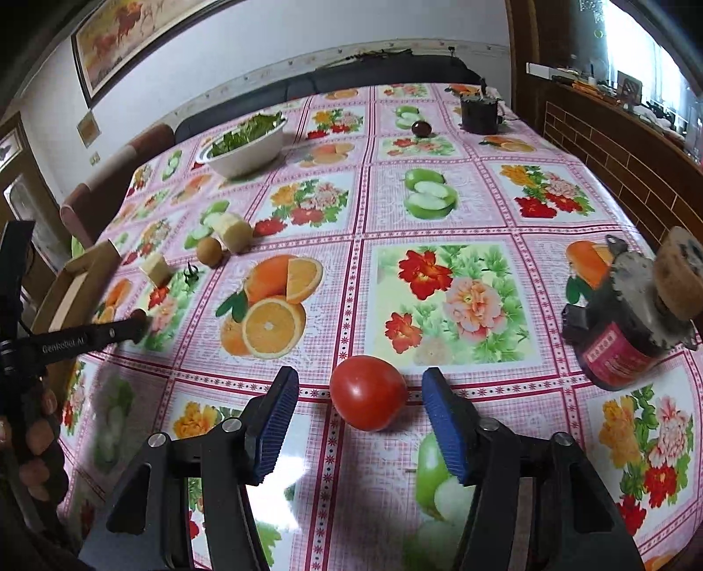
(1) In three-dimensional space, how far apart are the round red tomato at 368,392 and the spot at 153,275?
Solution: Approx. 0.24 metres
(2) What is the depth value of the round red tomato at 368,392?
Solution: Approx. 0.11 metres
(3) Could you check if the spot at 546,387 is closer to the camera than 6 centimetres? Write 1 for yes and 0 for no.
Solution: 0
